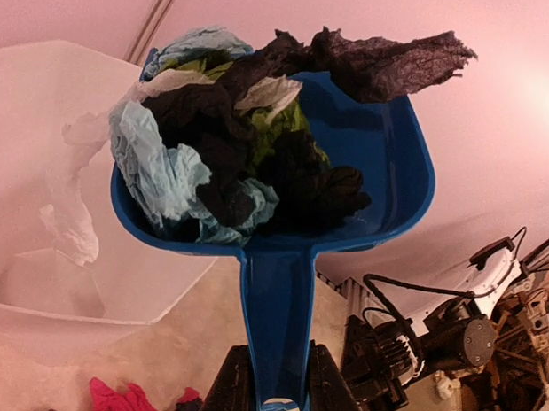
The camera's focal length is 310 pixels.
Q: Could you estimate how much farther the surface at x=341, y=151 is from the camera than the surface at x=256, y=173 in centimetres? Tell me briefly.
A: That's about 2.3 centimeters.
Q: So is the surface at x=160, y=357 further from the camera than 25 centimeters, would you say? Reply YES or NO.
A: YES
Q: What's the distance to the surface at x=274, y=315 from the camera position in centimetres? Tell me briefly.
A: It's about 8.3 centimeters away.
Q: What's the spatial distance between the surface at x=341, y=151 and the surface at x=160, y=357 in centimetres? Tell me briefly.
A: roughly 38.2 centimeters
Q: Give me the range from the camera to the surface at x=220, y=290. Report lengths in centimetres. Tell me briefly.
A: The depth is 51.3 centimeters.
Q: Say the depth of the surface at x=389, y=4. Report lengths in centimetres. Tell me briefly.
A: The camera is 43.9 centimeters from the surface at x=389, y=4.
